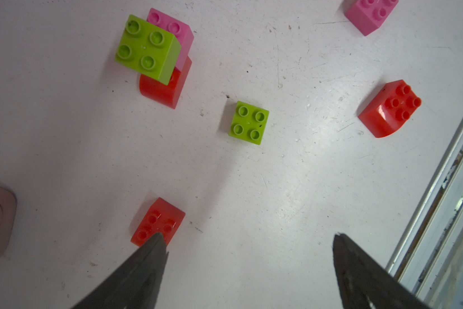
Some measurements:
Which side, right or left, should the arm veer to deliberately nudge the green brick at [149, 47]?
left
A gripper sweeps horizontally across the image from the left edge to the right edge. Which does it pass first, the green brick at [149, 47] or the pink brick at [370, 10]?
the green brick
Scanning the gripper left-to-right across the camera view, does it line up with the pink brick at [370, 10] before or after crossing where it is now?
after
